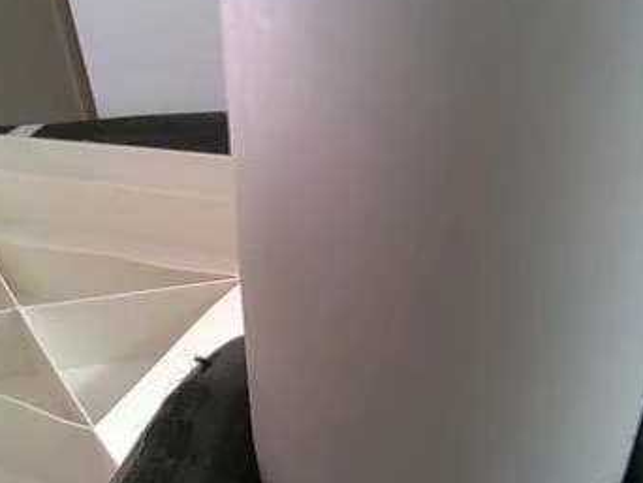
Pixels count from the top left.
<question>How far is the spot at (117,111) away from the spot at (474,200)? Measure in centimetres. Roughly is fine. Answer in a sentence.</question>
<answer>The vector from the spot at (117,111) to the spot at (474,200) has a length of 67 cm.</answer>
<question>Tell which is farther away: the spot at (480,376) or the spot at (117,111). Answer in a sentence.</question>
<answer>Seen from the camera, of the spot at (480,376) and the spot at (117,111) the further one is the spot at (117,111).</answer>
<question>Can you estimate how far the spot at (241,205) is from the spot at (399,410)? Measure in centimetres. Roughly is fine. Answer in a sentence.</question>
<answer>The spot at (241,205) lies at a distance from the spot at (399,410) of about 2 cm.</answer>
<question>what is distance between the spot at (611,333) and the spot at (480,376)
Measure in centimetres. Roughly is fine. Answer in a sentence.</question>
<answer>In the real scene, the spot at (611,333) and the spot at (480,376) are separated by 1 cm, point to point.</answer>
